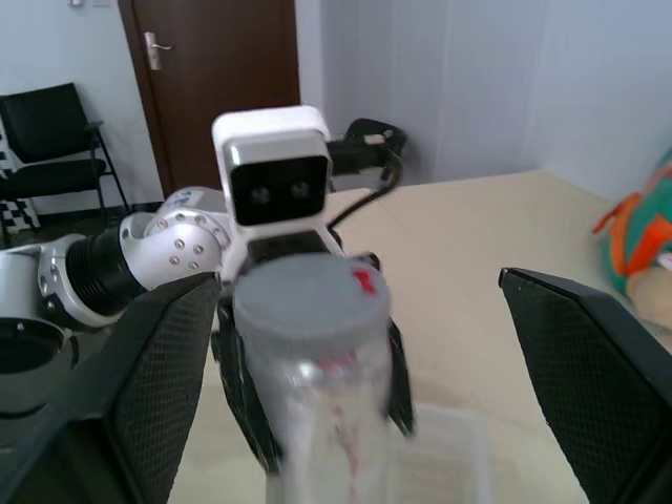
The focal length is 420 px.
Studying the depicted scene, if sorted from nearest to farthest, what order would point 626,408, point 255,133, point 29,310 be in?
point 626,408
point 255,133
point 29,310

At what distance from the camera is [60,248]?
0.269 metres

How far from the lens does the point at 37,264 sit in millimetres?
278

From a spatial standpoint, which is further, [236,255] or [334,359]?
[236,255]

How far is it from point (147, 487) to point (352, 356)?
0.189 ft

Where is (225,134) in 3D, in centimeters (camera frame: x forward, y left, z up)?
(16.6, 4.2, 4.6)

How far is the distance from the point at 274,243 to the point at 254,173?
39mm

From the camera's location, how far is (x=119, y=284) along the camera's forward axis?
0.264 m

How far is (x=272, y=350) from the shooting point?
10.7cm

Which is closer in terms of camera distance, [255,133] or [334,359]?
[334,359]

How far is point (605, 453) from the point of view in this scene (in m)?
0.065

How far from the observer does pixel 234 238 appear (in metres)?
0.199

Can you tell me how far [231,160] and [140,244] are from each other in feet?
0.423

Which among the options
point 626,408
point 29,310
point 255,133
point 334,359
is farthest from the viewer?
point 29,310

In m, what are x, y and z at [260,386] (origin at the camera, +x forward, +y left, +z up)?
(0.118, 0.020, -0.039)

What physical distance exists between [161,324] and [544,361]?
73mm

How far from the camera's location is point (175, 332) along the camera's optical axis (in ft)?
0.246

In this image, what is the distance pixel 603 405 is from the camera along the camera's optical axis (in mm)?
66

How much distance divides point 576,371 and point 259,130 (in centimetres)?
13.9

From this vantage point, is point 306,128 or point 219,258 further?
point 219,258

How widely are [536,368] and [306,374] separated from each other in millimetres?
54

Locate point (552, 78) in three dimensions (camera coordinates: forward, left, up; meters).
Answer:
(0.836, -0.449, 0.347)

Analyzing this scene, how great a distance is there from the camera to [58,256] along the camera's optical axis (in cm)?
26.5
